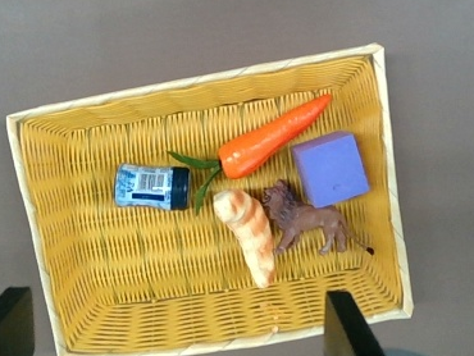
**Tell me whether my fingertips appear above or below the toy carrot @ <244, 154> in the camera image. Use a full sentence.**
The fingertips appear below the toy carrot @ <244, 154> in the camera image.

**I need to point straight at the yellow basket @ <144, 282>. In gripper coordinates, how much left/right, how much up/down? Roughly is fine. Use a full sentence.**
Aligning the claw with the yellow basket @ <144, 282> in gripper coordinates takes 0.07 metres left and 0.18 metres down.

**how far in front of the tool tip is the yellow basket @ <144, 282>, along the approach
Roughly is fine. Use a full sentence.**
Counting only the direction the gripper points, the yellow basket @ <144, 282> is ahead of the jaw tips by 0.40 metres.

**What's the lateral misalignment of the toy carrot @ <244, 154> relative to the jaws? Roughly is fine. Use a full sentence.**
Relative to the jaws, the side-to-side position of the toy carrot @ <244, 154> is 0.04 metres right.

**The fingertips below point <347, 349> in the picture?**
No.

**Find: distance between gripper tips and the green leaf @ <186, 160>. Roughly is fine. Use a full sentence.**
The green leaf @ <186, 160> sits 0.38 metres from the gripper's fingertips.

